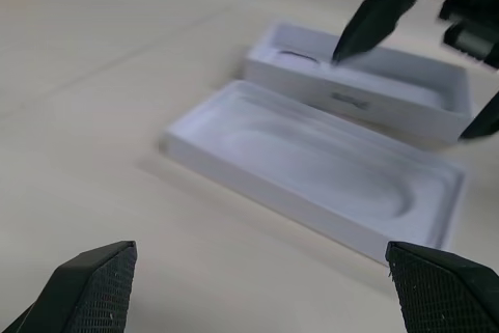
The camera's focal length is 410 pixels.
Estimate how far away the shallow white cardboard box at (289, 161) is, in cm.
25.5
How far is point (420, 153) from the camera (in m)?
0.279
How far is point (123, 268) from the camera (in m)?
0.094
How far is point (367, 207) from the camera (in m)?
0.244
